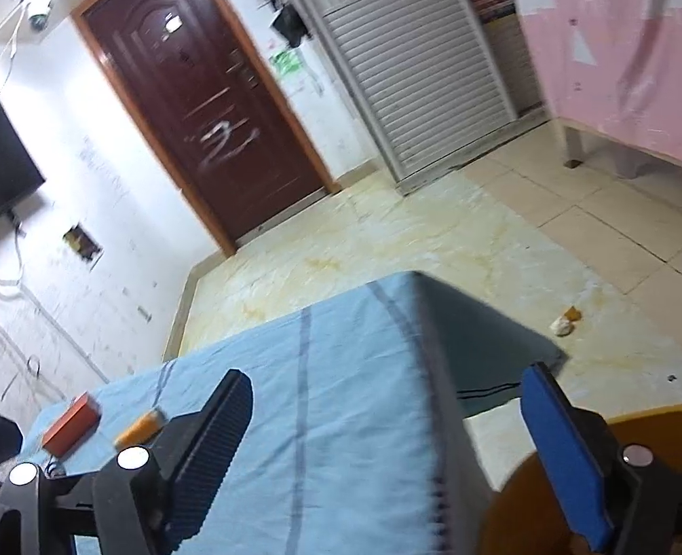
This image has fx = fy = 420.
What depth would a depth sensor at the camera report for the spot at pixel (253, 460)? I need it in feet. Relative to the camera, the spot at pixel (253, 460) sits at a depth of 0.8 feet.
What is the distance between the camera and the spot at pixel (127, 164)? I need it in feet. Relative to the camera, the spot at pixel (127, 164) sits at a depth of 7.9 feet.
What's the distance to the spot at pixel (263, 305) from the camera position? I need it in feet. The distance from the camera to the spot at pixel (263, 305) is 6.8 feet.
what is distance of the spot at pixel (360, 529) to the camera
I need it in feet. The camera is separated from the spot at pixel (360, 529) by 0.5 feet.
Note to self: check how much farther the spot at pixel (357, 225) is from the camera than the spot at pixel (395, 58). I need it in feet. Relative to the spot at pixel (395, 58), the spot at pixel (357, 225) is further back by 1.3 feet.
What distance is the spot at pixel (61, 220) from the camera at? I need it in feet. The distance from the camera to the spot at pixel (61, 220) is 5.5 feet.
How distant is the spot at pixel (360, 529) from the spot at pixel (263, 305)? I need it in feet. Straight-line distance, the spot at pixel (263, 305) to the spot at pixel (360, 529): 6.4 feet.
